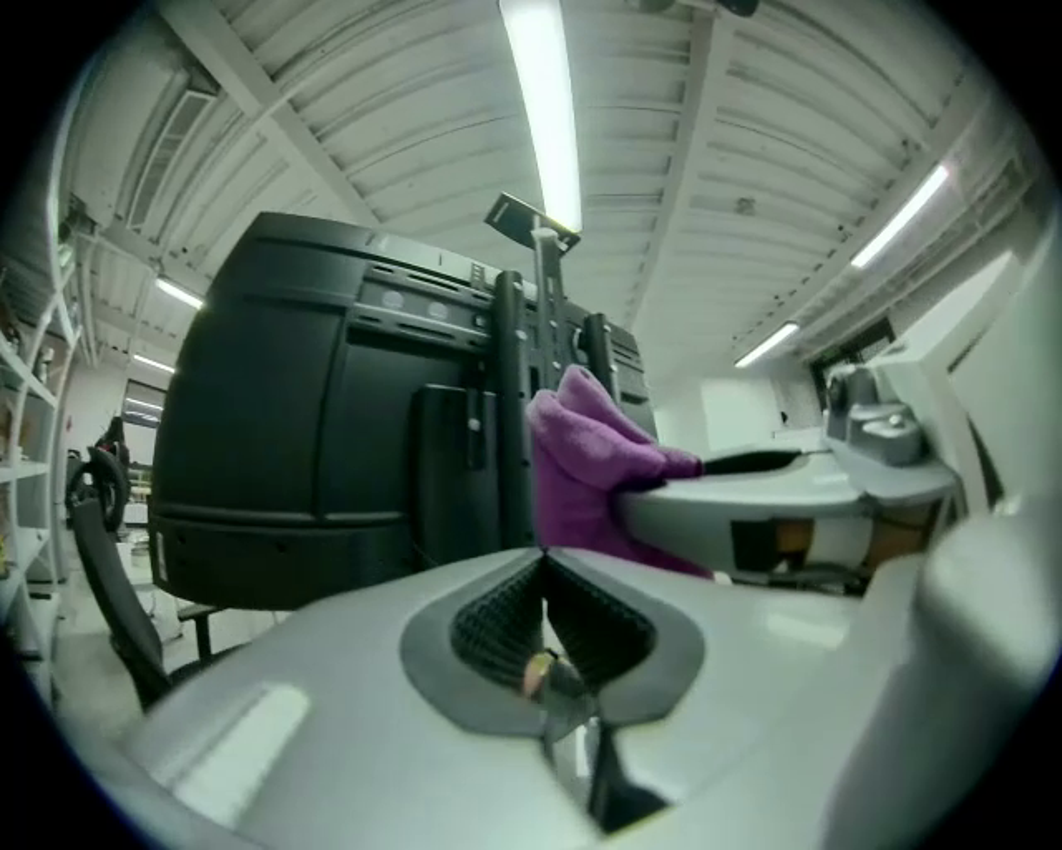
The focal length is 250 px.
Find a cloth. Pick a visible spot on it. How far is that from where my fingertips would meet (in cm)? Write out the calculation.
Where the fingertips would meet: at (553, 540), depth ≈ 11.0 cm
Cloth: at (581, 459), depth ≈ 11.5 cm
Ahead = object depth − fingertip depth = 11.5 − 11.0 = 0.5 cm
Right of the fingertips ≈ 1.3 cm
Down from the fingertips ≈ -3.8 cm
Straight-line distance = √(ahead² + right² + down²) = √(0.5² + 1.3² + (-3.8)²) = 4.0 cm
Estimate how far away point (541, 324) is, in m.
0.448
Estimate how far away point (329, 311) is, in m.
0.310
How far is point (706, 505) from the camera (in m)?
0.074
